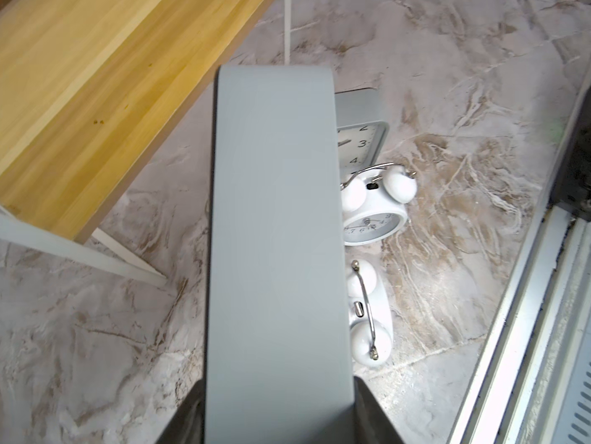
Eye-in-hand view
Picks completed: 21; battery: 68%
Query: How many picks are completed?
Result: 21 picks
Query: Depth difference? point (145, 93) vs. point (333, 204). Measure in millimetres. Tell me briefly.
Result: It's 133 mm farther away.
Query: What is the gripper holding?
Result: It is holding a smooth grey block-shaped object with rounded corners.
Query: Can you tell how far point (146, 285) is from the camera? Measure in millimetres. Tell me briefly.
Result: Somewhere near 328 mm.
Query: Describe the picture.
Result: A gripper holds a grey block-shaped object above a marbled surface with white twin-bell alarm clocks, a grey square clock and a wooden-topped piece of furniture nearby.
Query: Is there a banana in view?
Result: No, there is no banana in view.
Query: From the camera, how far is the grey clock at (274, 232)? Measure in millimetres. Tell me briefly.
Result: Estimated at 81 mm.
